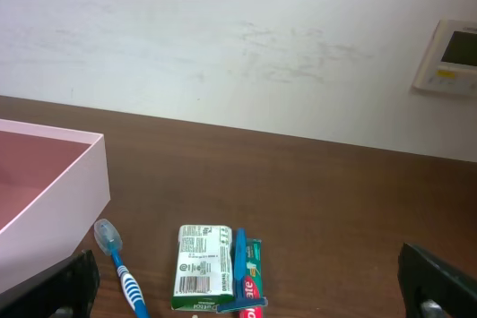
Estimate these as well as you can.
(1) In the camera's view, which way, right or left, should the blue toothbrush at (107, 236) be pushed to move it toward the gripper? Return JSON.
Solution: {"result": "right"}
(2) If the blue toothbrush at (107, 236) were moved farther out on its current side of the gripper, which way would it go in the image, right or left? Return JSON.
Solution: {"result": "left"}
